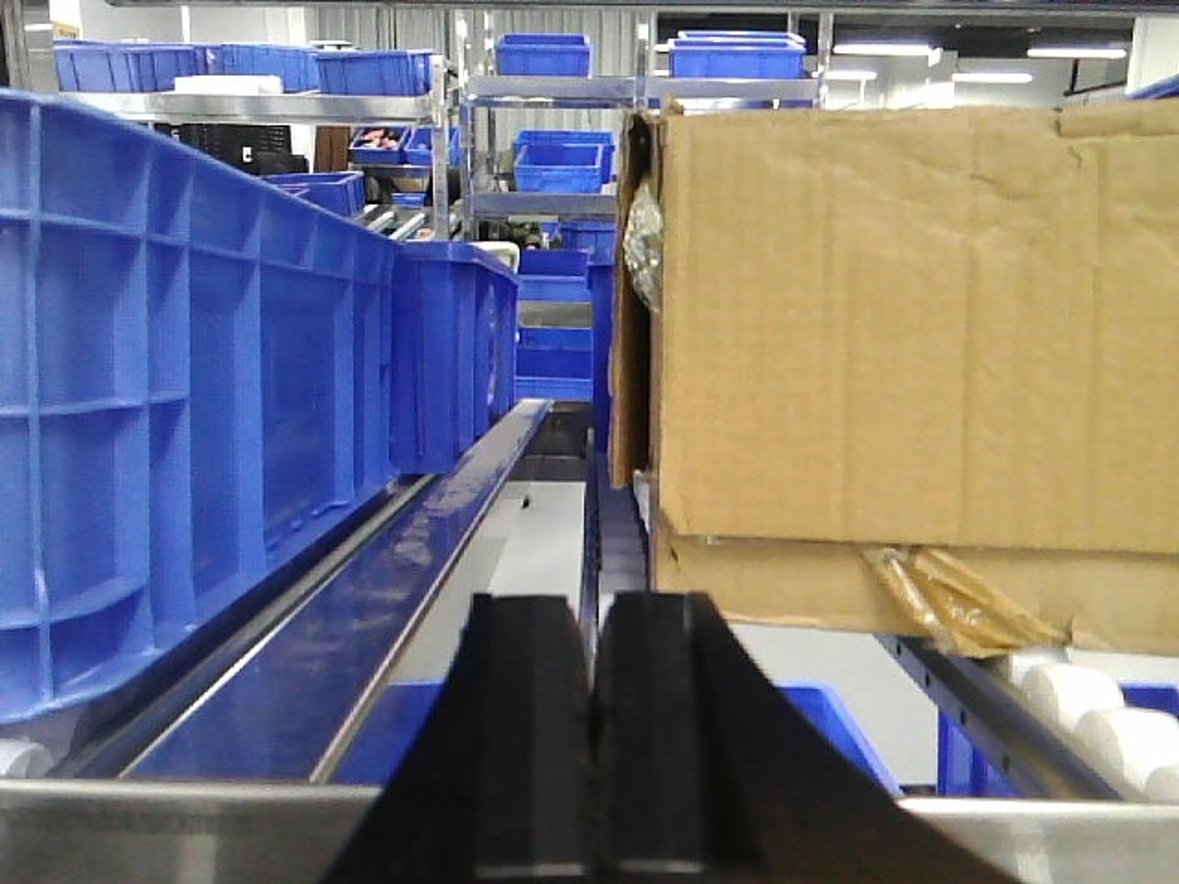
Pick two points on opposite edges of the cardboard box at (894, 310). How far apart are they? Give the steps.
Actual size ≈ 18.6 cm
Edge pixels: (894, 111), (894, 632)
Size in pixels = 632 - 111 = 521 px
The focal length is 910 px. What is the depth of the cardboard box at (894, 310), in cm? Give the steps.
Distance = focal length * actual size / size in pixels = 910 * 18.6 / 521 = 32.5 cm
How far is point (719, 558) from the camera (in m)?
0.343
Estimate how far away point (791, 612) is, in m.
0.343
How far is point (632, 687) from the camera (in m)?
0.091
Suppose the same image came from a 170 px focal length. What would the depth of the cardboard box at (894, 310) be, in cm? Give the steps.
Distance = focal length * actual size / size in pixels = 170 * 18.6 / 521 = 6.1 cm
